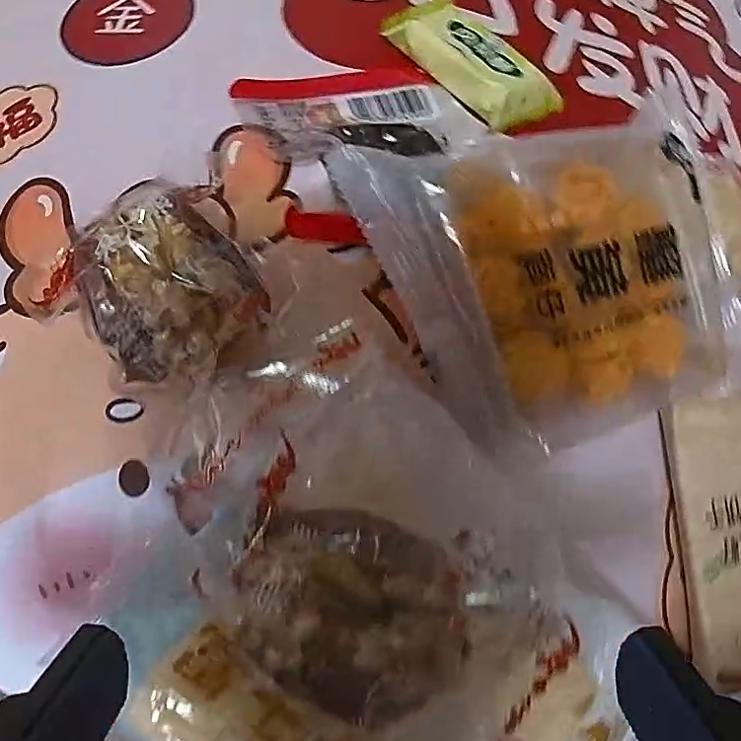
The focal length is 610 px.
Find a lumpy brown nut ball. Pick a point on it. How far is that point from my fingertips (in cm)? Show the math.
Where the fingertips would meet: at (363, 620), depth: about 13.1 cm
Lumpy brown nut ball: at (350, 614), depth: about 14.4 cm
Forward = object depth - fingertip depth = 14.4 - 13.1 = 1.3 cm
Right of the fingertips: about -0.3 cm
Down from the fingertips: about 0.2 cm
Distance = sqrt(forward^2 + right^2 + down^2) = sqrt(1.3^2 + (-0.3)^2 + 0.2^2) = 1.3 cm
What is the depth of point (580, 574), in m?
0.177
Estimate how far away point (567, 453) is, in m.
0.198
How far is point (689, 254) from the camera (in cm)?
16.0
